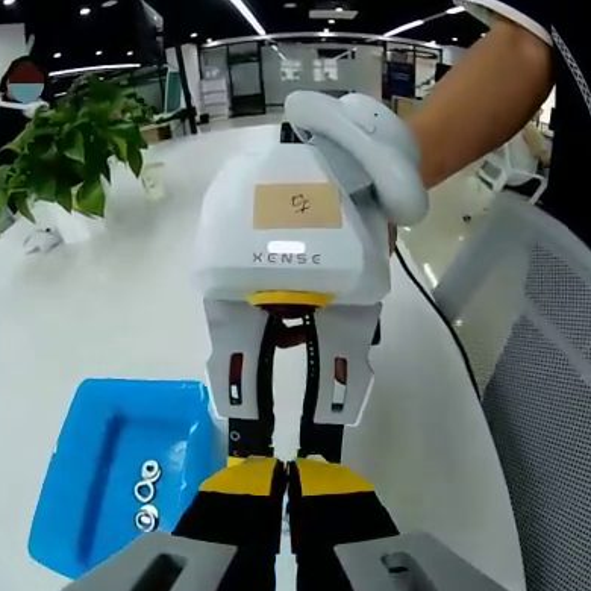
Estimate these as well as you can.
[request] What size is the tan sticker along its longest edge? Use a full sentence.
[reply] The real-world length of the tan sticker comes to approximately 0.025 m.
[request] Not the pixel distance, the real one: how far is the blue container located at (123, 423) from the tan sticker located at (282, 203)? Use a full sentence.
[reply] The Euclidean distance from the blue container located at (123, 423) to the tan sticker located at (282, 203) measures 0.263 m.
[request] Depth estimate for the blue container, please. Use a full sentence.
[reply] As far as I can tell, the blue container is 0.260 m from the camera.
